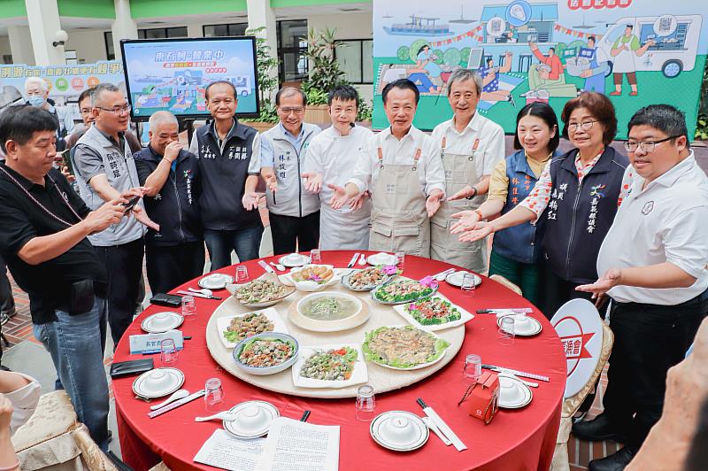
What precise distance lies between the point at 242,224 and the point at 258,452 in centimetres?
233

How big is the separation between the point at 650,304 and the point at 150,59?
5673 mm

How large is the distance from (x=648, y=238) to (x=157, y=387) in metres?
2.37

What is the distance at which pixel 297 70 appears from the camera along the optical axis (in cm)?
1616

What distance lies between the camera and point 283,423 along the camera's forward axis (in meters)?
1.71

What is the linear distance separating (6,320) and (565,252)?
15.8ft

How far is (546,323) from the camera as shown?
241 centimetres

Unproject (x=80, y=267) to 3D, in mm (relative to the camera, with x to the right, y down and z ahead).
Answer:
(-1391, 164, 2383)

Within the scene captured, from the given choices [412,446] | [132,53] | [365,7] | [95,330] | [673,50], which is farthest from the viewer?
[365,7]

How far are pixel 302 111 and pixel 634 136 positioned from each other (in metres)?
2.45

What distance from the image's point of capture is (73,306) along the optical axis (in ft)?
7.58

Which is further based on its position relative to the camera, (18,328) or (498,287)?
(18,328)

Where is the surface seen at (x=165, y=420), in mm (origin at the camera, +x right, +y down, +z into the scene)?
(-709, 696, 1761)

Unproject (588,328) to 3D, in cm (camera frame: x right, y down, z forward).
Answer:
(121, 48, 241)

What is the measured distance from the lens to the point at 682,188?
2.21 metres

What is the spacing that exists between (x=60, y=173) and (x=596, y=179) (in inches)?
119

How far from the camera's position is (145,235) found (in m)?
3.50

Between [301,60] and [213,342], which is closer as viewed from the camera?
[213,342]

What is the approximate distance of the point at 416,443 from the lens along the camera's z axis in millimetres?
1605

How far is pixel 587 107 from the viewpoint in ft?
8.71

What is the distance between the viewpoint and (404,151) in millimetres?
3533

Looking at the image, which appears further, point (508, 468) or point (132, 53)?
point (132, 53)

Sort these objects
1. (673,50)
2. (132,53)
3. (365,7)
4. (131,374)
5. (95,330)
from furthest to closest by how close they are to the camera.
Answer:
1. (365,7)
2. (673,50)
3. (132,53)
4. (95,330)
5. (131,374)
